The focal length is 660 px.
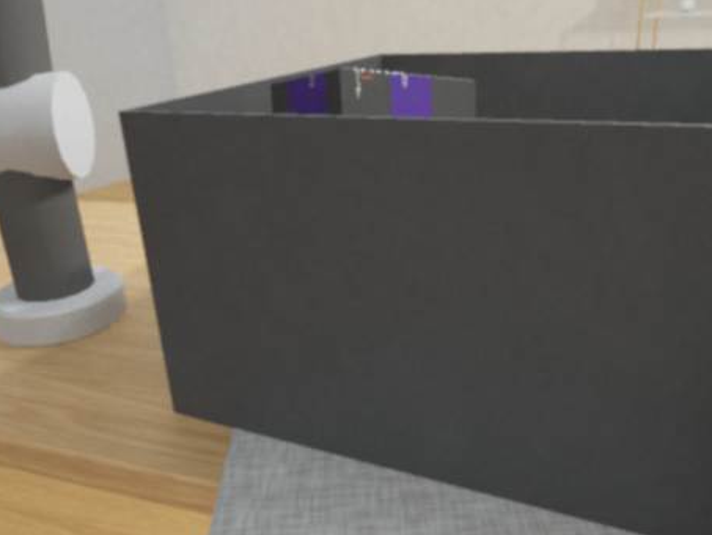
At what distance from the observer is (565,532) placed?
0.361 metres

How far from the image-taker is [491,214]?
329mm

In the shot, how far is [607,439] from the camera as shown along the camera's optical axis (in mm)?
345

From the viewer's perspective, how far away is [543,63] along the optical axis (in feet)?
2.187

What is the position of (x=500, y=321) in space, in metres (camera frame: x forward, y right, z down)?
(0.348, 0.076, 0.029)

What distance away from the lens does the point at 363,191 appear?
355 millimetres

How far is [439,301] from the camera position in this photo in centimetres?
35.9

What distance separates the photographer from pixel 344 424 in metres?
0.421

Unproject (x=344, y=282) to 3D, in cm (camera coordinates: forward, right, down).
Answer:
(38.2, -0.6, 0.9)

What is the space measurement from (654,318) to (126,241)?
71.4 centimetres

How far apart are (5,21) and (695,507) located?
23.47 inches

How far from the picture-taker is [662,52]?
2.025 ft

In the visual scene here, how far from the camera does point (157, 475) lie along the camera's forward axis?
0.432 m

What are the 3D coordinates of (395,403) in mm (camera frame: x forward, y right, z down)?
(398, 24, 82)

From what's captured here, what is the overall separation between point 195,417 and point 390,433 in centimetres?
15.7
